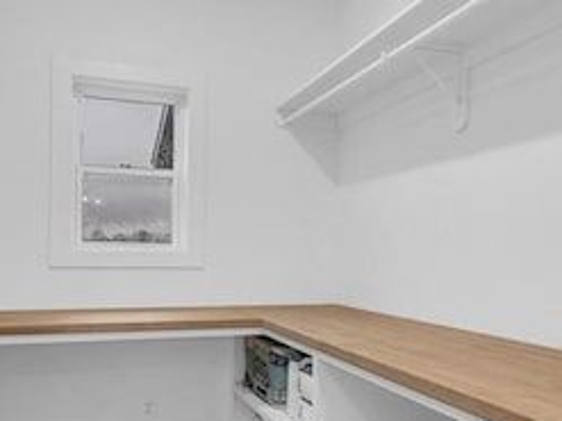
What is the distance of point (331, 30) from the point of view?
3101 mm

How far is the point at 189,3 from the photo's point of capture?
113 inches

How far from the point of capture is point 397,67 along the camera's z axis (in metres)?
2.19

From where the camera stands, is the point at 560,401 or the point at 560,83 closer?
the point at 560,401

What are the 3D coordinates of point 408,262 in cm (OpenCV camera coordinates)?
(52, 22, 234)

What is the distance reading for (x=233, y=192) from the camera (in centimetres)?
287

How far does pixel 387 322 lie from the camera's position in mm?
2235

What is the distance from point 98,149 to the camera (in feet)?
9.39

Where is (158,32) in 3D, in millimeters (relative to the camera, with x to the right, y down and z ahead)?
(-563, -815, 2808)

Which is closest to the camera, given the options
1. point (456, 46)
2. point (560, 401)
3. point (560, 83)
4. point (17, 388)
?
point (560, 401)

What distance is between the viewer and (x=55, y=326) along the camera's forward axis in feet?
6.92

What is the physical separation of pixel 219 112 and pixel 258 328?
1.11 m

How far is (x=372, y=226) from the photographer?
265 centimetres

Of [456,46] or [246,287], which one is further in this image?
[246,287]

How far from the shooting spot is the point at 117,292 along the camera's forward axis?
268 cm

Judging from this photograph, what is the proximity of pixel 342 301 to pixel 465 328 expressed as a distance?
1.01 metres

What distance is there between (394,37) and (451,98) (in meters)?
0.30

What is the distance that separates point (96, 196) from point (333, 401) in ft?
5.40

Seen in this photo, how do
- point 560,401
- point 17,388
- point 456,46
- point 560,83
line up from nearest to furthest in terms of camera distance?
point 560,401
point 560,83
point 456,46
point 17,388

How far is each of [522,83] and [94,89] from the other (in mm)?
1912

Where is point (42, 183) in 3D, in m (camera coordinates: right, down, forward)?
(-1.04, -0.11, 2.62)

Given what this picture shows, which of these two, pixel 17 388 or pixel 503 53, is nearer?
pixel 503 53

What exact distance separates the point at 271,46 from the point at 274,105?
29cm
